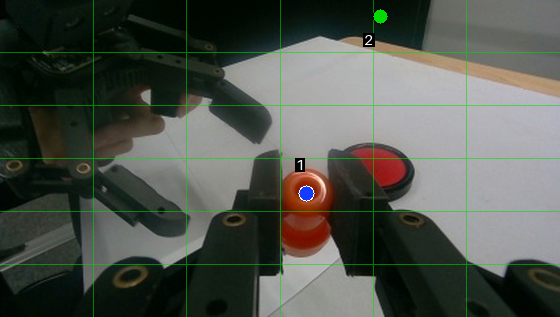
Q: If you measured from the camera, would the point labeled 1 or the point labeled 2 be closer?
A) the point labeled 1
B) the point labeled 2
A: A
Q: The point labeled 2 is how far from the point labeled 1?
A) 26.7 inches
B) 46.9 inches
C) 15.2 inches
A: B
